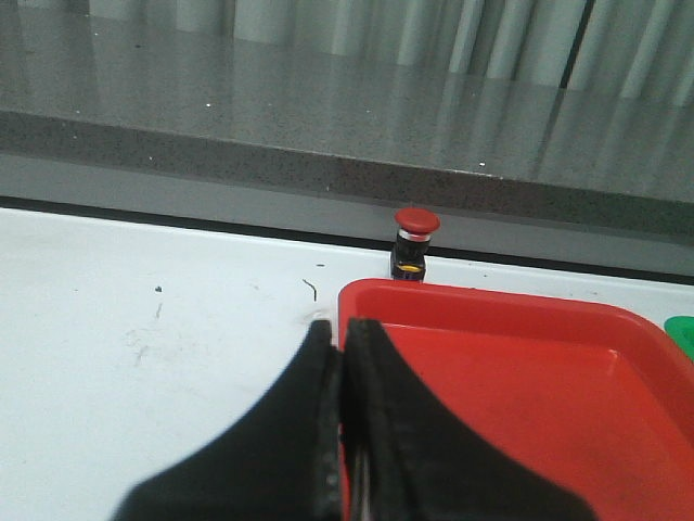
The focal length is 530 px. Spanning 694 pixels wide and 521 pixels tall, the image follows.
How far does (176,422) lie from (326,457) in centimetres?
27.6

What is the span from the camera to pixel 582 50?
1.122 m

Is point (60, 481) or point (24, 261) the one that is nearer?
point (60, 481)

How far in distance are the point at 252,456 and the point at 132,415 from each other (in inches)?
11.25

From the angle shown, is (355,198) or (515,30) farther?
(515,30)

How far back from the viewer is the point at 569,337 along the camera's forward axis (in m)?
0.442

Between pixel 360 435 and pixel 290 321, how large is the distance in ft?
1.095

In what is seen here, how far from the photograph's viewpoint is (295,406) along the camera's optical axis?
0.082m

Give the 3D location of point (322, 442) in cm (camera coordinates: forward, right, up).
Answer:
(7.3, -0.3, -2.8)

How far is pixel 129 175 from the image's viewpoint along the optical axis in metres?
0.515

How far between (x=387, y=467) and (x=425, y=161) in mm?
480

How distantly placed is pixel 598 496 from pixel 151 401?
0.271 meters

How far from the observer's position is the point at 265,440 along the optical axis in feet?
0.235

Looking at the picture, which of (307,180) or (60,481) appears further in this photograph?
(307,180)

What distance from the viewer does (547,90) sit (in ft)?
3.557

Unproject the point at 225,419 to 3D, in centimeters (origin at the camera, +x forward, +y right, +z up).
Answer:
(32.4, -7.4, -11.1)

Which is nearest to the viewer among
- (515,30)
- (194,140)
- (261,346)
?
(261,346)

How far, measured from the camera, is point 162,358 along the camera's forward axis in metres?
0.363

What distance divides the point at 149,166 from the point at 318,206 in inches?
6.51

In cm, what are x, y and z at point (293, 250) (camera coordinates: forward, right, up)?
(52.6, -5.4, -1.4)

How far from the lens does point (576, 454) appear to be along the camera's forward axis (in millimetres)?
338

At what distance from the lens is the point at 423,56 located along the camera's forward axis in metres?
1.140

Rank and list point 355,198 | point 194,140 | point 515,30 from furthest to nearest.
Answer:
point 515,30
point 355,198
point 194,140
